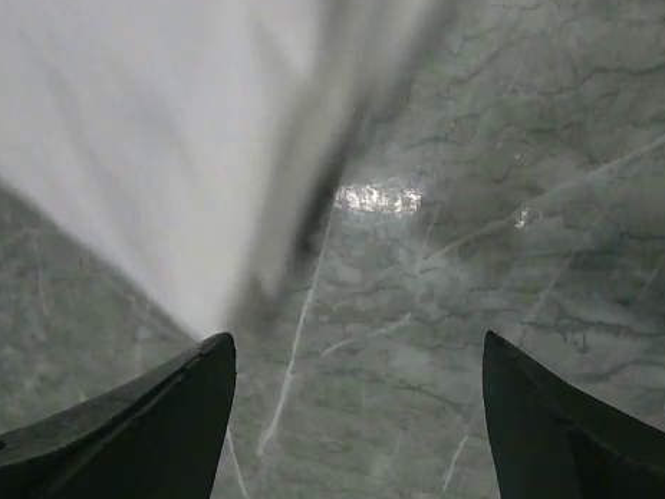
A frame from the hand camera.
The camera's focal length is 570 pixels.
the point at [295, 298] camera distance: 22.1 cm.
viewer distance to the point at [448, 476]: 21.2 cm.
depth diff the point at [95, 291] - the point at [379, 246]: 9.6 cm.
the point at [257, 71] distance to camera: 19.5 cm.
